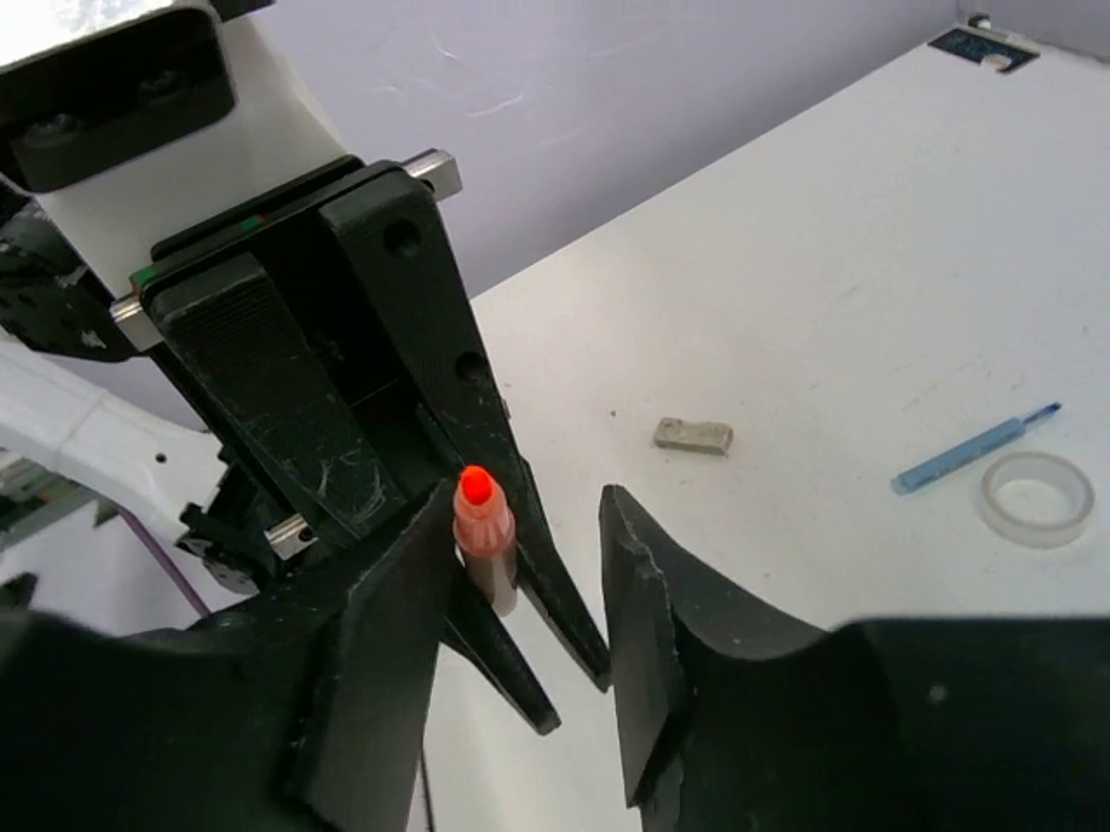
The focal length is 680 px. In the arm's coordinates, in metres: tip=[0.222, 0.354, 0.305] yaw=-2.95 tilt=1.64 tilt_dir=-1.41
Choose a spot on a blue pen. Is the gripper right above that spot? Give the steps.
Blue pen: pixel (1012, 429)
Going straight down, the gripper lands at: (541, 521)
Error right in the image ~ 0.190 m
Error up in the image ~ 0.184 m
Image right, in the arm's axes = (cos(yaw), sin(yaw)) = (cos(-2.95), sin(-2.95)) = (-0.982, -0.190)
Image up, in the arm's axes = (-sin(yaw), cos(yaw)) = (0.190, -0.982)
Move = error right * image right + error up * image up = 0.190 * (-0.982, -0.190) + 0.184 * (0.190, -0.982) = (-0.152, -0.217) m
New position = tip + move = (0.222, 0.354) + (-0.152, -0.217) = (0.070, 0.137) m
Length of the move = sqrt((-0.152)**2 + (-0.217)**2) = 0.265 m
Lined up (within 0.02 m)? 0.265 >= 0.02, so no
